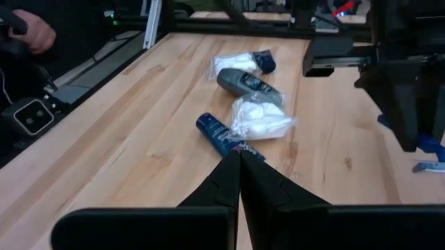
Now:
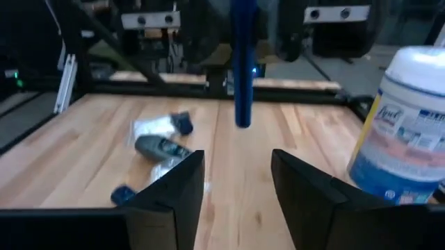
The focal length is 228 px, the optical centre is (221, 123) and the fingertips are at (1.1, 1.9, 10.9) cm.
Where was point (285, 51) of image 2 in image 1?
out of view
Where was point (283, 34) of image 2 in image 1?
out of view
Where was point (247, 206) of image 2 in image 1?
[335, 150]
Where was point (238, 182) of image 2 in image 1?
[325, 125]
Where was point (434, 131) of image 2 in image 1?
out of view
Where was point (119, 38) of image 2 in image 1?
out of view
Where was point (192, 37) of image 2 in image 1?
out of view
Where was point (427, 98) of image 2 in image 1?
out of view
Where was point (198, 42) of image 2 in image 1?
out of view
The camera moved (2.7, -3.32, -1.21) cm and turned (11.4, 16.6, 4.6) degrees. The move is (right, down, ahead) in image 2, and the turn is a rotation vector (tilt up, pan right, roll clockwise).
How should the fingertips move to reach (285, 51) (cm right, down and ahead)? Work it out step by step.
Same point in image 1: out of view, so can't triangulate
Estimated depth ≈ 15.1 cm
Right of the camera = (x - centre x) × depth / focal length = (285 - 221) × 15.1 / 228 = 4.2 cm
Down from the camera = (y - centre y) × depth / focal length = (51 - 123) × 15.1 / 228 = -4.8 cm
Offset = (right, down, depth) - fingertips = (4.2, -4.8, 15.1) - (1.1, 1.9, 10.9) = (3.1, -6.7, 4.2) cm
Between the fingers? no
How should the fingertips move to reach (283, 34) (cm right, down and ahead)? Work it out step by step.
Same point in image 1: out of view, so can't triangulate
Estimated depth ≈ 14.6 cm
Right of the camera = (x - centre x) × depth / focal length = (283 - 221) × 14.6 / 228 = 4.0 cm
Down from the camera = (y - centre y) × depth / focal length = (34 - 123) × 14.6 / 228 = -5.7 cm
Offset = (right, down, depth) - fingertips = (4.0, -5.7, 14.6) - (1.1, 1.9, 10.9) = (2.9, -7.6, 3.7) cm
Between the fingers? no
